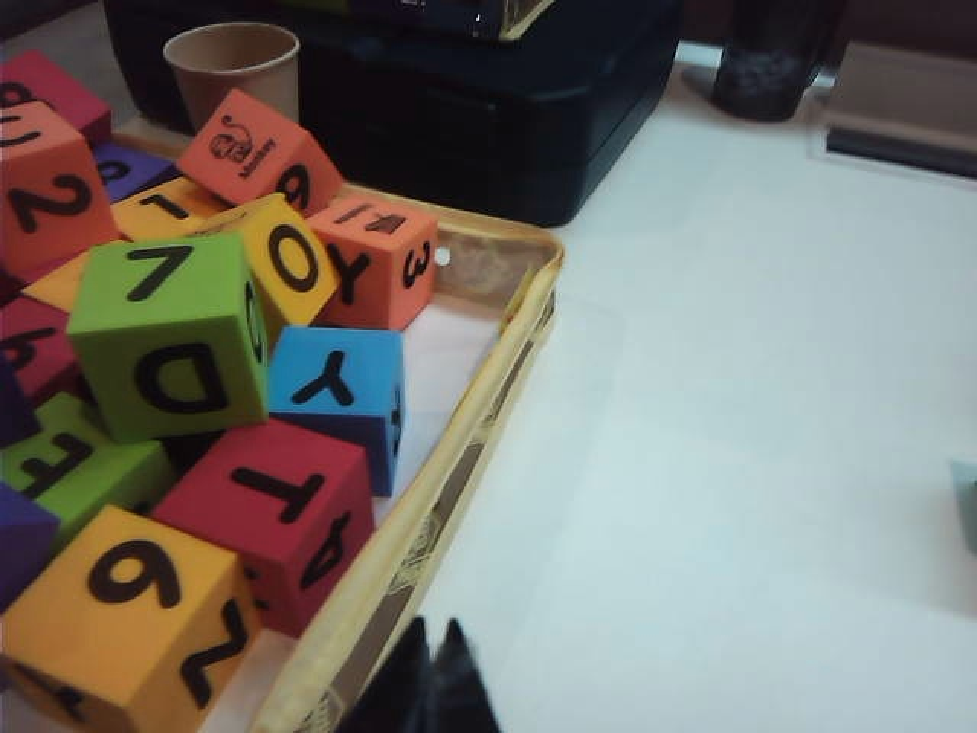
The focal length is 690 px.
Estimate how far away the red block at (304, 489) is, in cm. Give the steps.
Physical size ≈ 5.2 cm
Edge pixels: (242, 555), (349, 443)
Size in pixels = √((349 − 242)² + (555 − 443)²) = 155 px
Depth = focal length × physical size / size in pixels = 690 × 5.2 / 155 = 23.1 cm
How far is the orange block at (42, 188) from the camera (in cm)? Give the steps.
Physical size ≈ 7.2 cm
Edge pixels: (19, 105), (61, 257)
Size in pixels = √((61 − 19)² + (257 − 105)²) = 158 px
Depth = focal length × physical size / size in pixels = 690 × 7.2 / 158 = 31.4 cm
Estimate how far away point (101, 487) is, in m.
0.226
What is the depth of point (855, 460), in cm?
32.6
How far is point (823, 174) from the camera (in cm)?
53.2
